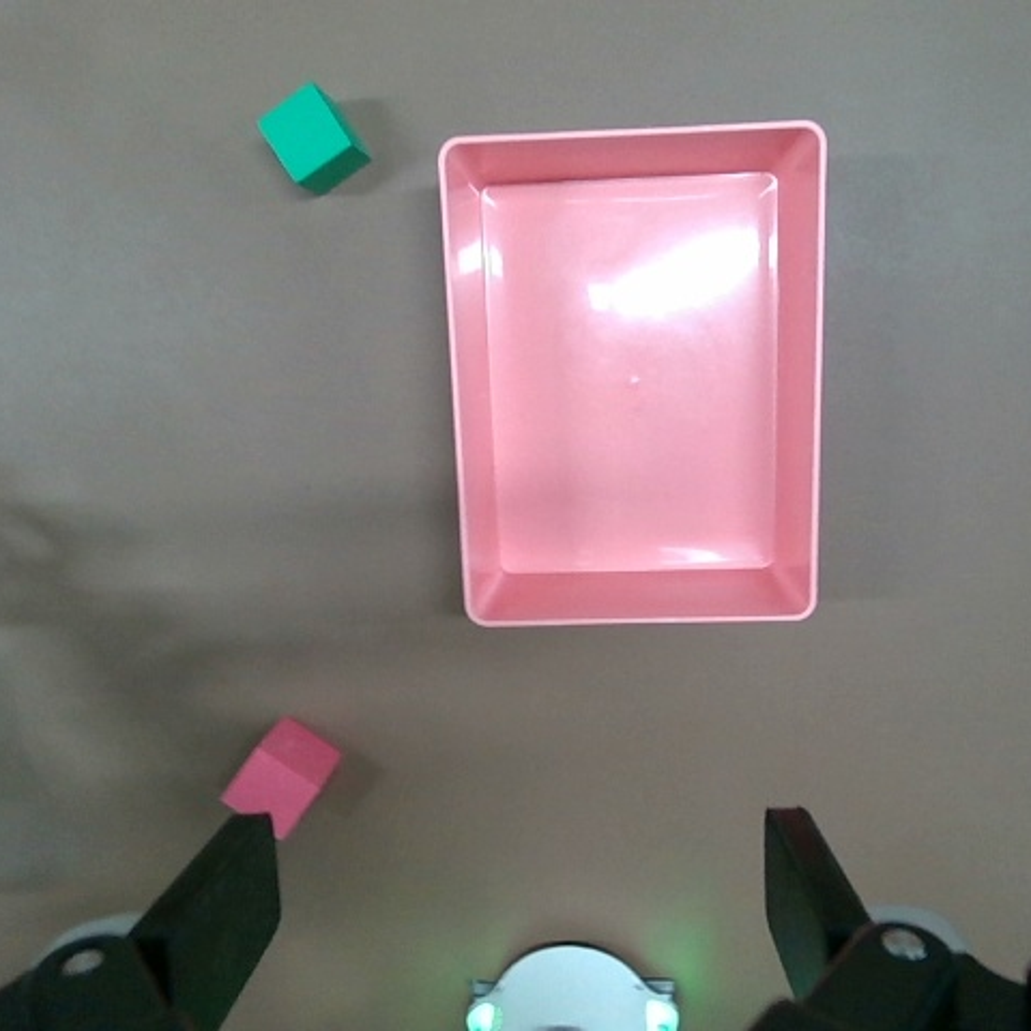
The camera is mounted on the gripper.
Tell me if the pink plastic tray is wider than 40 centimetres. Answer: No.
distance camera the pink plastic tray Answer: 62.3 centimetres.
